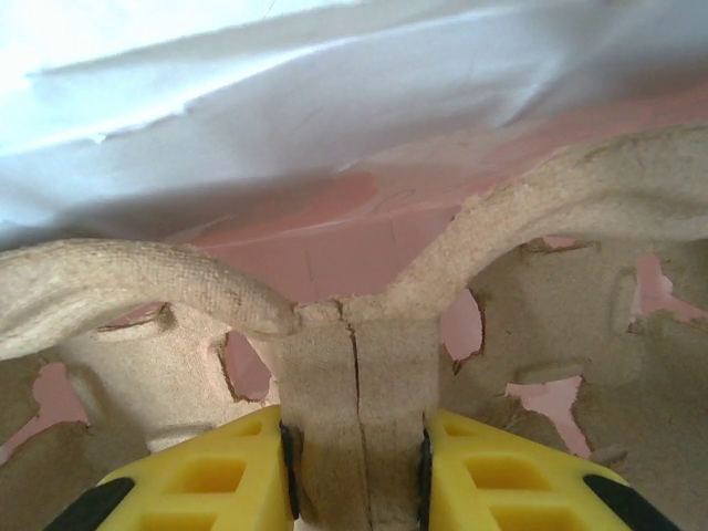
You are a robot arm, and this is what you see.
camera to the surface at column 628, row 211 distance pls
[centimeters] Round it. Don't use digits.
seven centimetres
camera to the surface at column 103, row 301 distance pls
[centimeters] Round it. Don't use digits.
eight centimetres
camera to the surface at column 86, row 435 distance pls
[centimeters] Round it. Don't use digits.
eleven centimetres
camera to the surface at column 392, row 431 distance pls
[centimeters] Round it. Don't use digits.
seven centimetres
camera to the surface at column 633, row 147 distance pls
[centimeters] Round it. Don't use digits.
six centimetres
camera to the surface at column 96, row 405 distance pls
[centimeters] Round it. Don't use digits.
ten centimetres
